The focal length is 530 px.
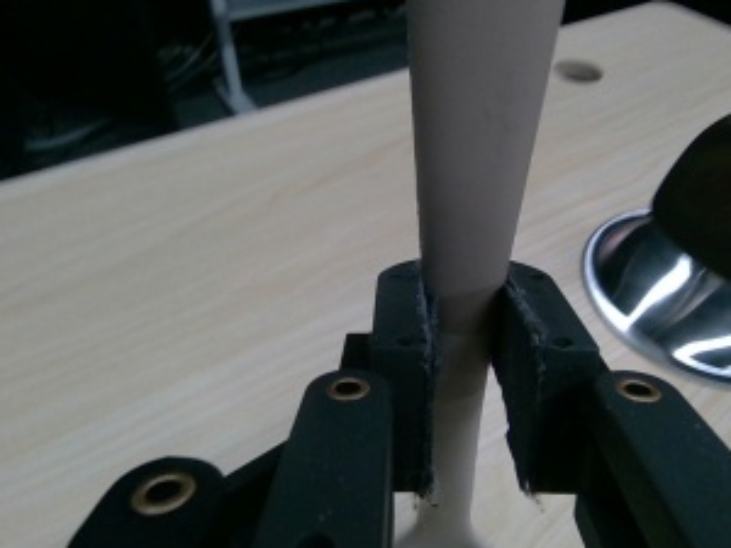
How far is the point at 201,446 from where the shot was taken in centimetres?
25.9

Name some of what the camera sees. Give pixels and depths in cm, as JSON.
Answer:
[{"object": "beige ladle handle", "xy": [471, 213], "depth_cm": 7.6}]

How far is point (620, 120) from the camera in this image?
457 millimetres

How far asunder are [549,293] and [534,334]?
1.5 cm

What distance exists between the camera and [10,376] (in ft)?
0.949

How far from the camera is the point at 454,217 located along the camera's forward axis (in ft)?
0.256

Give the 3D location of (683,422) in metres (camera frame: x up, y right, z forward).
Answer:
(-0.018, 0.039, 0.061)

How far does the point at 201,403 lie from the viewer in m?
0.275

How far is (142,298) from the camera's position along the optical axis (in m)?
0.324

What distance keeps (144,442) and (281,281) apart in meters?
0.116

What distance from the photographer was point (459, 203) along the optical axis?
7.5 centimetres

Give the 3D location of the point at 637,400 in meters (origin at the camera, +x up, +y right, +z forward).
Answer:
(-0.016, 0.035, 0.066)

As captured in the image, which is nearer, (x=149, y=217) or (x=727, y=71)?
(x=149, y=217)

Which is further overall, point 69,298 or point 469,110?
point 69,298

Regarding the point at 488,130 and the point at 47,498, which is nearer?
the point at 488,130

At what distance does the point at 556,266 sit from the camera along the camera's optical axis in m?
0.336

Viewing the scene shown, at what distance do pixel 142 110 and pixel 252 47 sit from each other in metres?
0.744

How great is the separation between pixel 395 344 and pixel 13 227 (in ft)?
1.221
